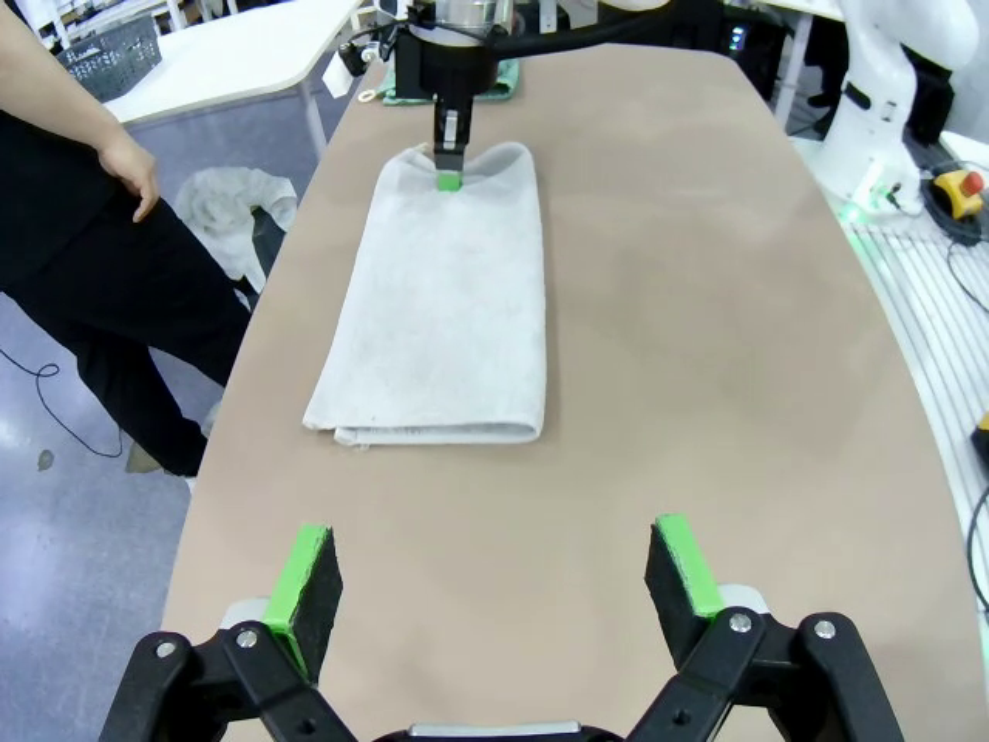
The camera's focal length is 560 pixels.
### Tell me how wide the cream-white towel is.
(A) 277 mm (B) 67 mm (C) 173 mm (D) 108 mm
C

